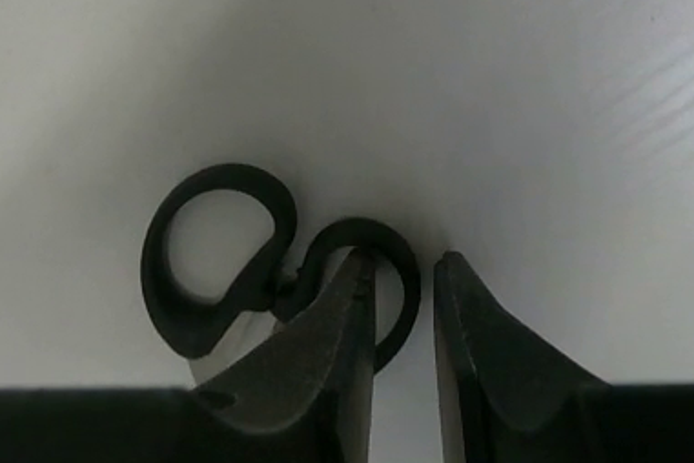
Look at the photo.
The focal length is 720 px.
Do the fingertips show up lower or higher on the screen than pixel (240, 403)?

Higher

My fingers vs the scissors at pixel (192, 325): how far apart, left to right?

Left: 4.6 cm

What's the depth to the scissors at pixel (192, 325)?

15.6 cm

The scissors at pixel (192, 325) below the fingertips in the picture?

Yes

